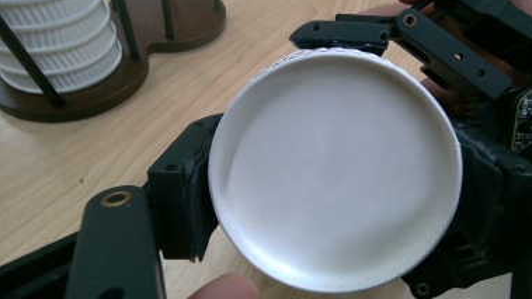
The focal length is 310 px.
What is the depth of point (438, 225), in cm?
7.6
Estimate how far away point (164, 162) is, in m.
0.074
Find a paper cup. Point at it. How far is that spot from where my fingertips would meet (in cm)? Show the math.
Where the fingertips would meet: pixel (323, 136), depth ≈ 11.2 cm
Paper cup: pixel (336, 156), depth ≈ 8.0 cm
Ahead = object depth - fingertip depth = 8.0 - 11.2 = -3.2 cm
Right of the fingertips ≈ 0.1 cm
Down from the fingertips ≈ 0.5 cm
Straight-line distance = √(ahead² + right² + down²) = √((-3.2)² + 0.1² + 0.5²) = 3.2 cm
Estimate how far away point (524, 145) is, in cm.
11.1
